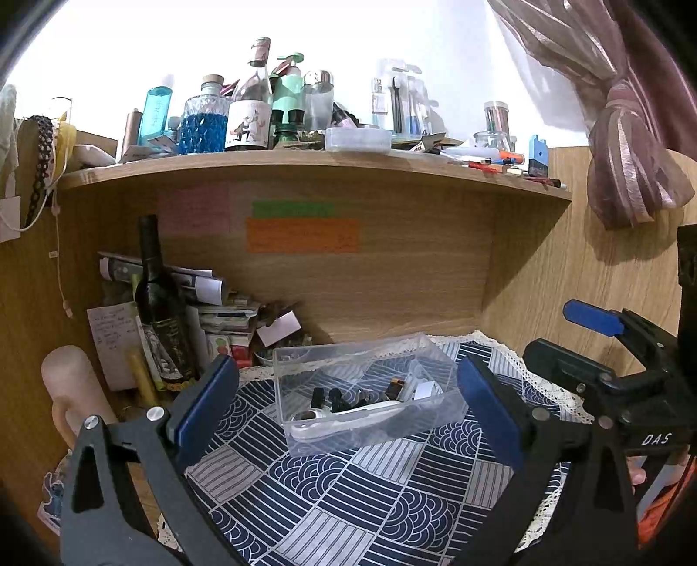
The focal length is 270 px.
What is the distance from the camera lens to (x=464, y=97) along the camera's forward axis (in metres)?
0.458

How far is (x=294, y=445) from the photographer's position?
26.5 cm

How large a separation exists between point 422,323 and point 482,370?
1.638 feet

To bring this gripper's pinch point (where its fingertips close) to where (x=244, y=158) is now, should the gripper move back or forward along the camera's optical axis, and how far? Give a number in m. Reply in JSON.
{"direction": "forward", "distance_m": 0.092}

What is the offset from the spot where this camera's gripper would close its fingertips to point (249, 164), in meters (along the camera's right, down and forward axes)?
(-0.094, -0.146, 0.095)

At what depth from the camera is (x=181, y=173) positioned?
0.242 metres

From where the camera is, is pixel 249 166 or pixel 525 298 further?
pixel 525 298

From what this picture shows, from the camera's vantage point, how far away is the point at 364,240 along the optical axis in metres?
0.494

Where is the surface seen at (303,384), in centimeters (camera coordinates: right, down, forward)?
(-7.5, 17.1, 41.9)

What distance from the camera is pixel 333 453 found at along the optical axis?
28.5 cm

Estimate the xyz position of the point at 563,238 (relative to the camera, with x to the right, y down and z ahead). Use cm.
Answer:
(37.0, -7.5, 34.6)

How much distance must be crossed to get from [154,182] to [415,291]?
0.515m

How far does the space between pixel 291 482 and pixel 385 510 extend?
0.358ft

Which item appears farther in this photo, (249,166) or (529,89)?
(529,89)

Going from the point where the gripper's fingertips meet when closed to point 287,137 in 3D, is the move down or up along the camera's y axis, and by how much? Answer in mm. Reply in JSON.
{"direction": "up", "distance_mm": 202}

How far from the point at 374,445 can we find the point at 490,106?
2.076 feet

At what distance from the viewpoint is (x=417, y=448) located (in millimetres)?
289

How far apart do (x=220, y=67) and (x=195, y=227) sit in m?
0.327

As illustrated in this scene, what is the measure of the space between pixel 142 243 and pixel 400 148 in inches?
13.16

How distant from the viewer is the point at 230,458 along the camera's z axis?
25.5cm

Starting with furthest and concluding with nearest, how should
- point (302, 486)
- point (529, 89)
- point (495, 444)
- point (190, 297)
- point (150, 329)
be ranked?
point (529, 89) → point (190, 297) → point (150, 329) → point (302, 486) → point (495, 444)

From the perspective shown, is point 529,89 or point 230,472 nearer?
point 230,472

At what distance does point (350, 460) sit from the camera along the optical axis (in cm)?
27.3

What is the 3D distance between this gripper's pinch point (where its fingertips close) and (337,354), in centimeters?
32.0

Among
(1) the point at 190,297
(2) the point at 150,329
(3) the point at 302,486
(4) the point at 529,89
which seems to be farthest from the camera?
(4) the point at 529,89

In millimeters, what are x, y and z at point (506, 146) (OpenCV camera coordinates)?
(279, -240, 368)

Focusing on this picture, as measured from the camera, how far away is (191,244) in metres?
0.427
